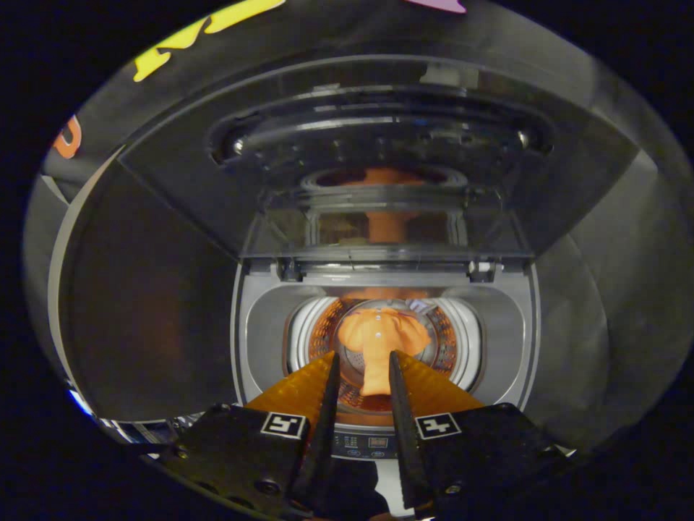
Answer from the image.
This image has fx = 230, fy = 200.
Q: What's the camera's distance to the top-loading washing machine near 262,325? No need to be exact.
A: About 28 cm.
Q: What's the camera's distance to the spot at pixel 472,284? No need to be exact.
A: About 23 cm.
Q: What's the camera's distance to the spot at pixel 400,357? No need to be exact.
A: About 14 cm.
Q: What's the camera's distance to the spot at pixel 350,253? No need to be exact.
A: About 23 cm.
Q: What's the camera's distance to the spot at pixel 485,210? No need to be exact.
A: About 14 cm.
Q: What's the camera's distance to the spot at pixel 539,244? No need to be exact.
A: About 18 cm.
